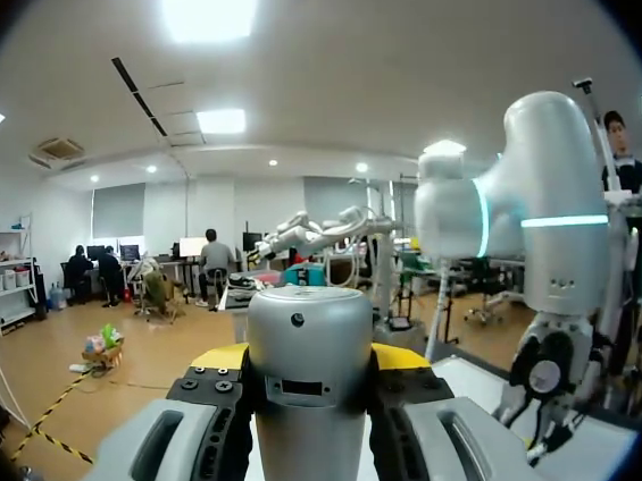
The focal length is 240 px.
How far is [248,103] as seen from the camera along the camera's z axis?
2.34 meters

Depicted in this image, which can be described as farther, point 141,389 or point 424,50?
point 424,50

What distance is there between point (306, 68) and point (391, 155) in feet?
9.68

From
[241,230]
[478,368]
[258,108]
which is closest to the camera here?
[478,368]

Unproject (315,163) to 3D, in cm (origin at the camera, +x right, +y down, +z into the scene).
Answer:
(-10.3, -145.8, 441.5)

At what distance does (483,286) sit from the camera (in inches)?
100.67

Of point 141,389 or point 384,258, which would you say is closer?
point 141,389

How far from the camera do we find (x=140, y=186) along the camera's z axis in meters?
3.92

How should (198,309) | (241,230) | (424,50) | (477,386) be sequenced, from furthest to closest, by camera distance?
(241,230)
(198,309)
(424,50)
(477,386)

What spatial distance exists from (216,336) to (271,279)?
4.747ft

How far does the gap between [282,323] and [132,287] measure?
5178mm

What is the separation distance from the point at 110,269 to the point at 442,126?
241.84 inches

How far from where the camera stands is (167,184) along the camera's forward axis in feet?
13.38

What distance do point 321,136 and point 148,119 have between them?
2.53m

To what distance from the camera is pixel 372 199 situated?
4946 millimetres

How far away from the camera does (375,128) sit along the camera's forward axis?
319.8cm

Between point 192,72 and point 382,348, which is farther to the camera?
point 192,72

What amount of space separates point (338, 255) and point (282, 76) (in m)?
3.23

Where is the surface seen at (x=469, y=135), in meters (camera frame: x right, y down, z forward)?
(2.372, -1.672, 3.026)

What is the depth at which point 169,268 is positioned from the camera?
12.795 feet

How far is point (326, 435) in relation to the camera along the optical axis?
0.07 metres

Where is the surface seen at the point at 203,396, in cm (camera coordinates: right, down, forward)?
(-3.7, 5.0, 5.8)

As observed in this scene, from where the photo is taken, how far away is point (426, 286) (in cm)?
408.7
